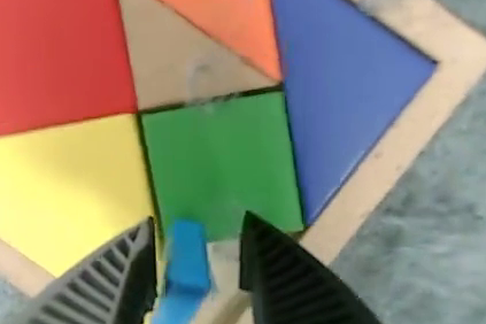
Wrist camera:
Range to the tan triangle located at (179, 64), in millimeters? 127 mm
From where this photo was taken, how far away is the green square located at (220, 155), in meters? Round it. 0.13 m
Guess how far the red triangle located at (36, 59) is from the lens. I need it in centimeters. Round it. 13 cm
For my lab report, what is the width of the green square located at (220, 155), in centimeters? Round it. 4 cm
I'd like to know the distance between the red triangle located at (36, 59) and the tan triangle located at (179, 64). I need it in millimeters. 37 mm
